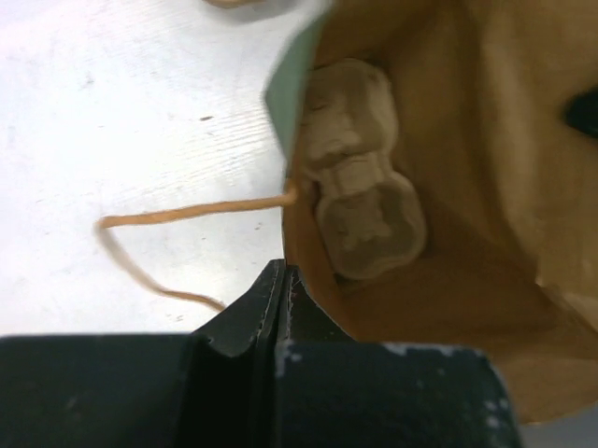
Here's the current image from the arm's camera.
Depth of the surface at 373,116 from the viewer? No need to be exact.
32 centimetres

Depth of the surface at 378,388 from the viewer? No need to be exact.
3 centimetres

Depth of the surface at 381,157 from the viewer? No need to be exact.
33 centimetres

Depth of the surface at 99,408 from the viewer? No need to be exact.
3 centimetres

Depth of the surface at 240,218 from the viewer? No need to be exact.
42 centimetres

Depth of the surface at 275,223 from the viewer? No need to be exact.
42 centimetres

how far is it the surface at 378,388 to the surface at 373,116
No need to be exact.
32 centimetres

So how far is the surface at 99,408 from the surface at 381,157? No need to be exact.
32 centimetres

